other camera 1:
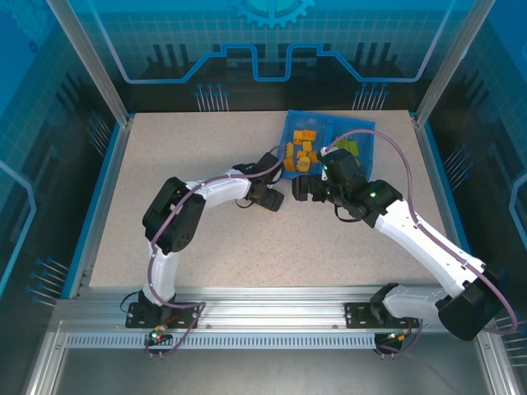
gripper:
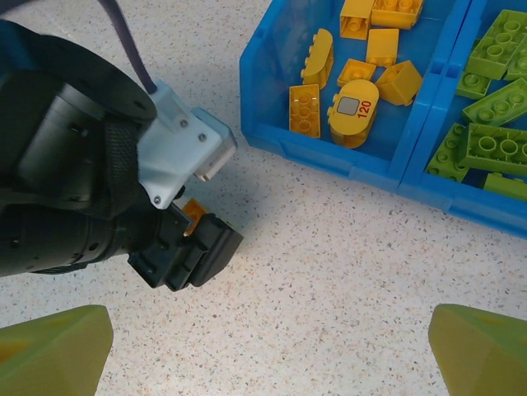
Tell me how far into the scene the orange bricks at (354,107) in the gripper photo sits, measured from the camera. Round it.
31 centimetres
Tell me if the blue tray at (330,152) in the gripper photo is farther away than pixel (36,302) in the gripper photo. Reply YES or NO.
NO
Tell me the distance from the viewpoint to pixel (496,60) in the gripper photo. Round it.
30 centimetres
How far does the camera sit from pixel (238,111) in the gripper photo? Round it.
39 centimetres
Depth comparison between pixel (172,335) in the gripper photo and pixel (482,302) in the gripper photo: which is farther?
Pixel (172,335) in the gripper photo
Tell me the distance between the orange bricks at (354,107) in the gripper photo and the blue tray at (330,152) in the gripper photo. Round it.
6 centimetres
